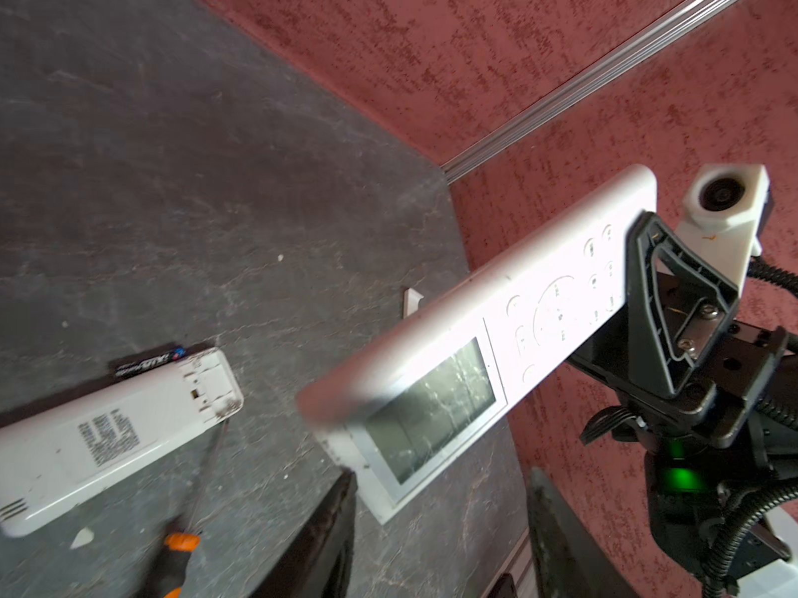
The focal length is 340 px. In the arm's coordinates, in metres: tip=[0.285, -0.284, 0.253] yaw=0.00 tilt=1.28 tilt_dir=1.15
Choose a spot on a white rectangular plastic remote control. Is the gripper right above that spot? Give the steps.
White rectangular plastic remote control: pixel (417, 395)
Where the gripper would land: (393, 496)
Offset right in the picture ≈ -0.012 m (measured in the arm's xy plane; from this camera angle, the point appears right of the landing spot)
Offset up in the picture ≈ 0.022 m
Picture right, in the arm's axes = (cos(yaw), sin(yaw)) = (cos(0.00), sin(0.00)) = (1.000, 0.000)
Picture up, in the arm's axes = (-sin(yaw), cos(yaw)) = (0.000, 1.000)
Move = offset right × picture right + offset up × picture up = -0.012 × (1.000, 0.000) + 0.022 × (0.000, 1.000) = (-0.012, 0.022) m
Target = tip + move = (0.285, -0.284) + (-0.012, 0.022) = (0.273, -0.262) m
Length of the move = √((-0.012)² + 0.022²) = 0.025 m
Lined up (within 0.02 m)? 0.025 ≥ 0.02, so no
